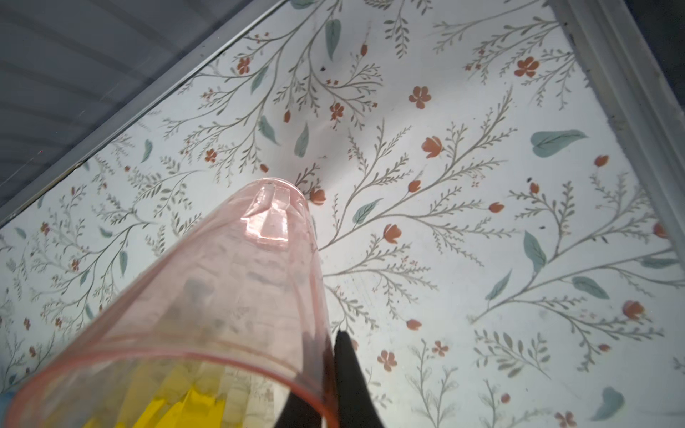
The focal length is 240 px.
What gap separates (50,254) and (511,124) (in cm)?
56.9

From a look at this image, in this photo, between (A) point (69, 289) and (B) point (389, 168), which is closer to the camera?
(B) point (389, 168)

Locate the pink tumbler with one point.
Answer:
(222,282)

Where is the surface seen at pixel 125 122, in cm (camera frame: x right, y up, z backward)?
(-25.2, 9.9, -29.6)

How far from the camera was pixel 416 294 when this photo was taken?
0.203m

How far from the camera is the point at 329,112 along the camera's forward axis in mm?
219

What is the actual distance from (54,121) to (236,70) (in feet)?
0.838

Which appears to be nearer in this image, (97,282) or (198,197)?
(198,197)

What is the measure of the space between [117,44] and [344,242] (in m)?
0.299

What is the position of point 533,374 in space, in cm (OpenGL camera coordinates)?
(15.4, -11.8, -18.1)

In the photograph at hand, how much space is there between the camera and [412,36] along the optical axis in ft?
0.647

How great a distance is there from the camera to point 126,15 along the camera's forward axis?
22.6cm

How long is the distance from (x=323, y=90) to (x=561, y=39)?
0.178m

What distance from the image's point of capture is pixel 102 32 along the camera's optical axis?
23.1 centimetres

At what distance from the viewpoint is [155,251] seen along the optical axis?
285 millimetres

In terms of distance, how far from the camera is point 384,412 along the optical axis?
8.44 inches

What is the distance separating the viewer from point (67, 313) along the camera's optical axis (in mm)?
334

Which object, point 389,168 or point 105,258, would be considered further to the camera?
point 105,258
